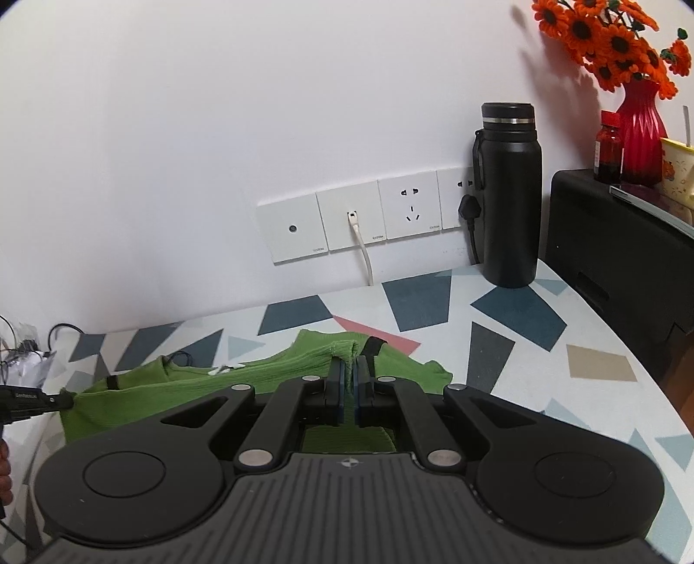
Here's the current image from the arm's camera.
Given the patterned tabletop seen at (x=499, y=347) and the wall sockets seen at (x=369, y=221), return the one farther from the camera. the wall sockets
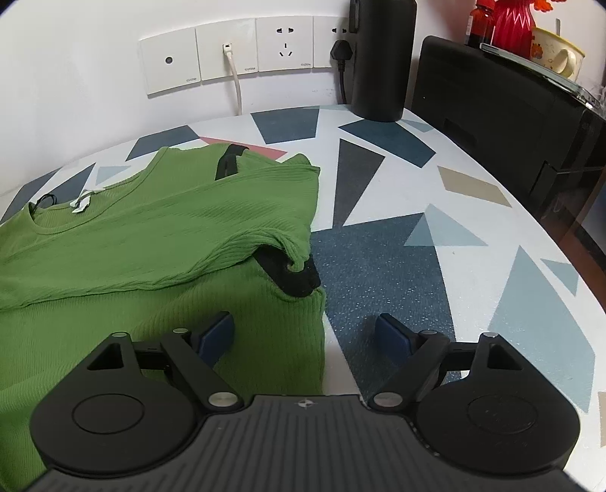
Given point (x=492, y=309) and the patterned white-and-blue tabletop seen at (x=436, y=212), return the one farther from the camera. the patterned white-and-blue tabletop seen at (x=436, y=212)
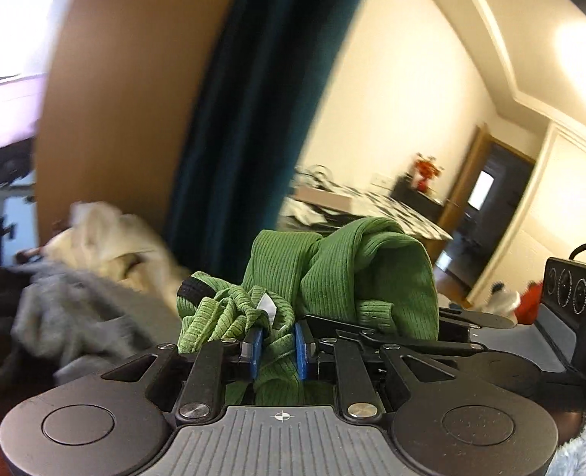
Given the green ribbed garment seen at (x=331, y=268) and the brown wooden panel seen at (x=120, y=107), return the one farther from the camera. the brown wooden panel
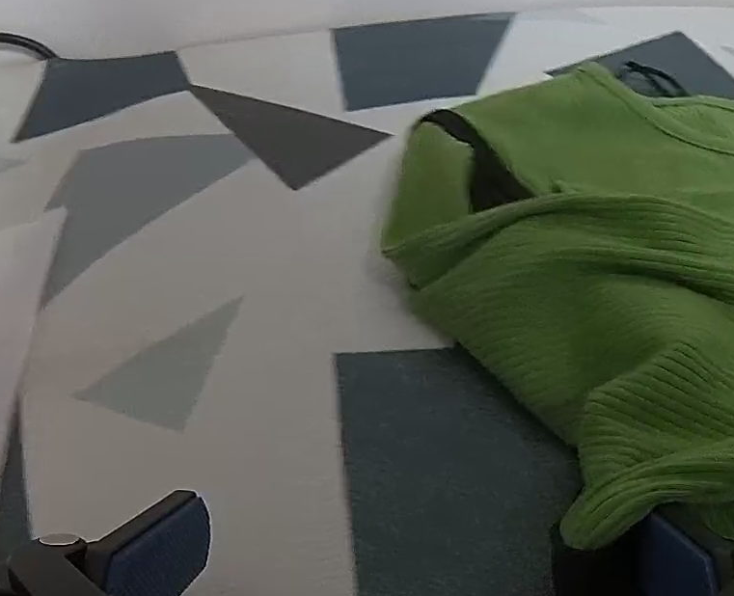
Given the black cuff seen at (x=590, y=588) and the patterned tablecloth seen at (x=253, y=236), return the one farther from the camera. the patterned tablecloth
